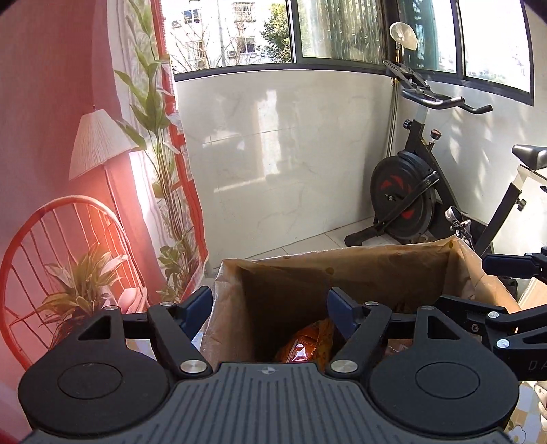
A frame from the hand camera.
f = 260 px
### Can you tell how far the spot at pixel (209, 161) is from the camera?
Approx. 110.9 centimeters

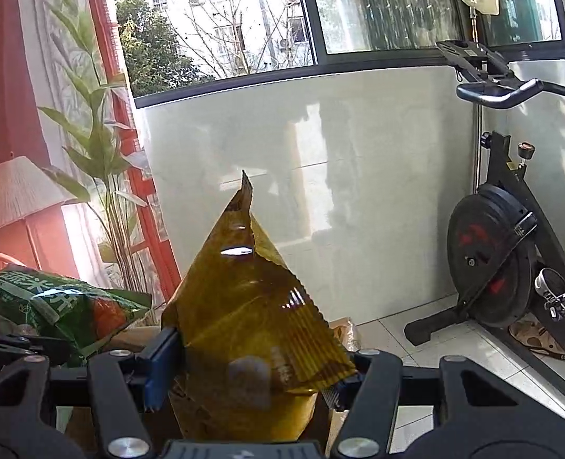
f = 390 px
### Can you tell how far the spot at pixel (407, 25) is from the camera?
Approx. 143.4 centimeters

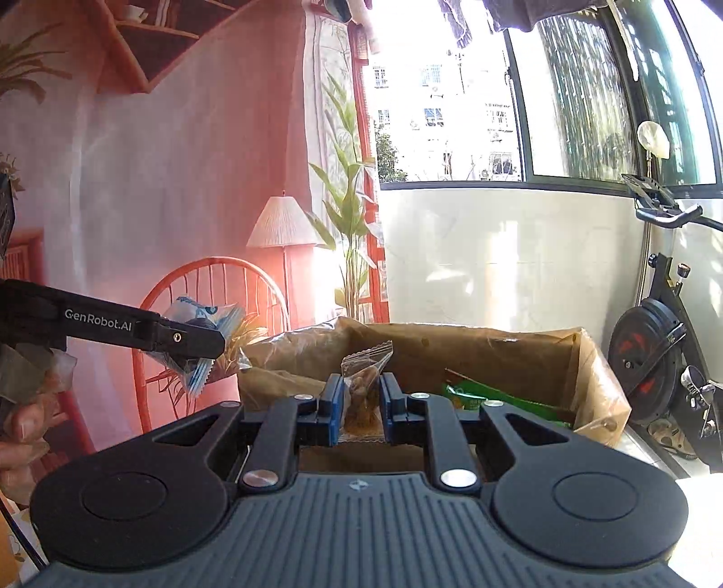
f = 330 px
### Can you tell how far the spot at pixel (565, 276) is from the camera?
Approx. 125.6 centimeters

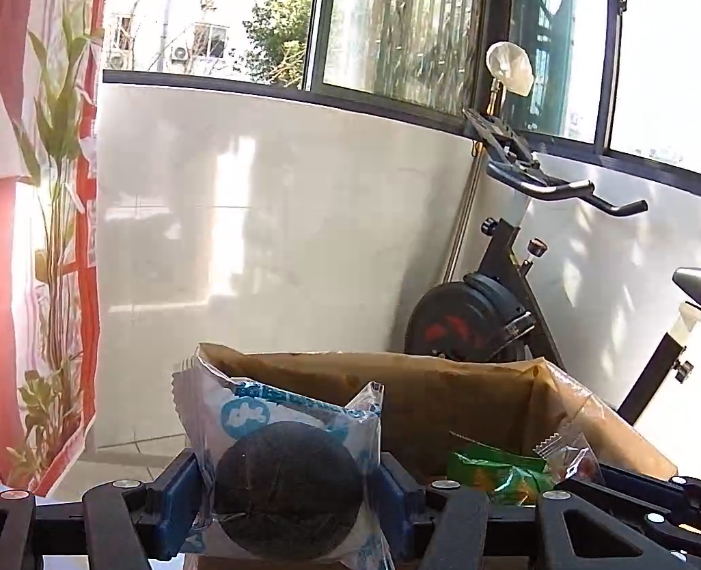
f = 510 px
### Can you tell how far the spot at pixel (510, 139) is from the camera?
Approx. 141.8 centimeters

